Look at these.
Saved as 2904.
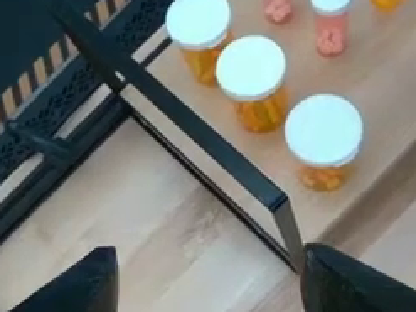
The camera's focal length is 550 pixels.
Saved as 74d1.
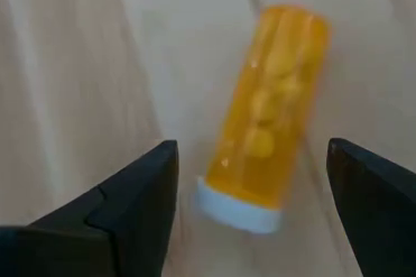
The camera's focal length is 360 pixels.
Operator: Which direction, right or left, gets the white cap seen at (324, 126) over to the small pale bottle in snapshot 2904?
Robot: Left.
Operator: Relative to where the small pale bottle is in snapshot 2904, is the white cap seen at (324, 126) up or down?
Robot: Down.
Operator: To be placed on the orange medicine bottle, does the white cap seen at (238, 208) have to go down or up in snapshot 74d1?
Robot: Up.
